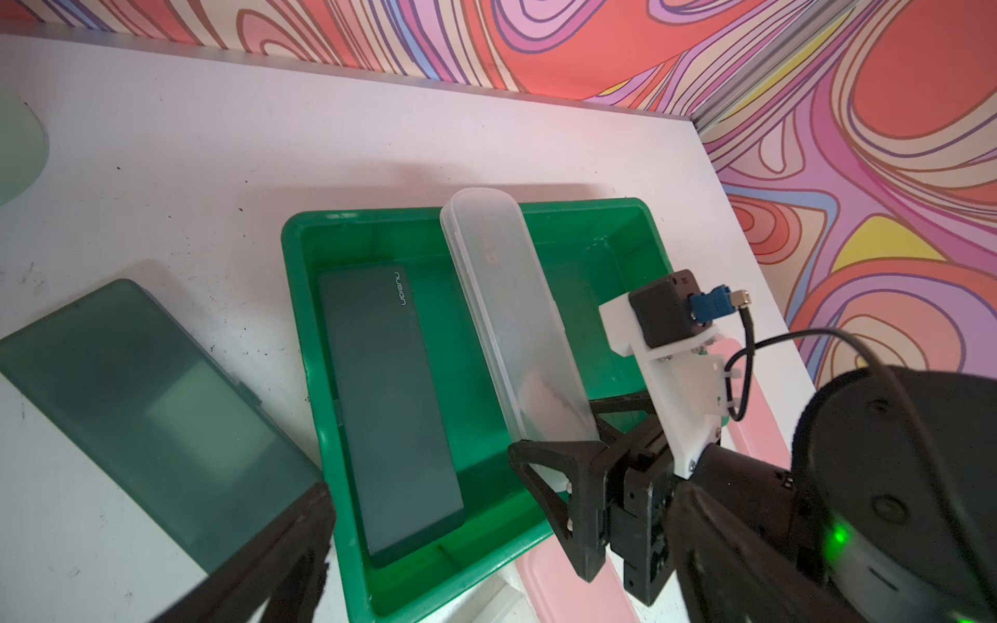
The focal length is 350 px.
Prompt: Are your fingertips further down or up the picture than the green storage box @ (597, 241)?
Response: down

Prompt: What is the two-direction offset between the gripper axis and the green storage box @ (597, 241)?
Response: right: 12.3 centimetres, then down: 4.1 centimetres

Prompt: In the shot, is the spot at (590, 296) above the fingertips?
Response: yes

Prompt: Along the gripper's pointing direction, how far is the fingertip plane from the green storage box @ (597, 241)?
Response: approximately 36.2 centimetres

